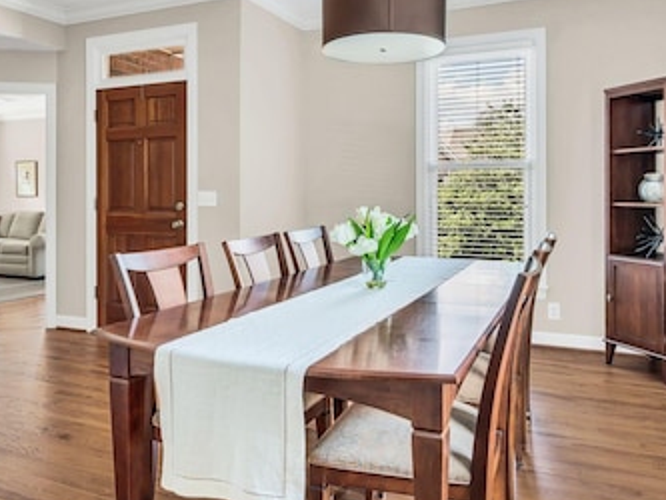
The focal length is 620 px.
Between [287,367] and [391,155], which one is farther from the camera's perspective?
[391,155]

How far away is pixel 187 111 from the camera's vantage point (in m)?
4.50

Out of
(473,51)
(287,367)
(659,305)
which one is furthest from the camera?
(473,51)

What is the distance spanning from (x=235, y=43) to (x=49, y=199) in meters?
2.14

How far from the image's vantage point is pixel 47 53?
197 inches

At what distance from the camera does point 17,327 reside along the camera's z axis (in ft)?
17.3

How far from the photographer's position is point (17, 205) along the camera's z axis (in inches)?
390

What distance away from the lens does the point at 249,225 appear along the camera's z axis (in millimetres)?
4468

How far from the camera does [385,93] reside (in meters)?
4.85

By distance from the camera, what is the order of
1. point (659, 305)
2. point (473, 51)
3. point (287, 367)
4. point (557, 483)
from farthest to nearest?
point (473, 51) → point (659, 305) → point (557, 483) → point (287, 367)

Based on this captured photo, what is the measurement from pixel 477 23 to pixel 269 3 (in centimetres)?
158

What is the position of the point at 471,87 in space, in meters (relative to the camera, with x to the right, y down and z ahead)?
(1.05, -1.25, 4.60)

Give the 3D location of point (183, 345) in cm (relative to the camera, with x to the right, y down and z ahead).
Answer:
(-41, 25, 172)

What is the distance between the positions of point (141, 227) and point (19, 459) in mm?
2331

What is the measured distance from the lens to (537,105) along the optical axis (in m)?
4.35

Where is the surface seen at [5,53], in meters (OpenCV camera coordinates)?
(-2.74, -1.65, 4.97)

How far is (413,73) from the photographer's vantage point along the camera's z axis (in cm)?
471

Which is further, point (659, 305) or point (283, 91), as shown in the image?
point (283, 91)

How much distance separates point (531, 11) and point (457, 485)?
373cm

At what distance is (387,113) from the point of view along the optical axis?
16.0 feet

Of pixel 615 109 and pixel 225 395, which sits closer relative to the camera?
pixel 225 395

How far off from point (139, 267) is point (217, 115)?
8.14ft

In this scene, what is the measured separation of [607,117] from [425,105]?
4.35ft
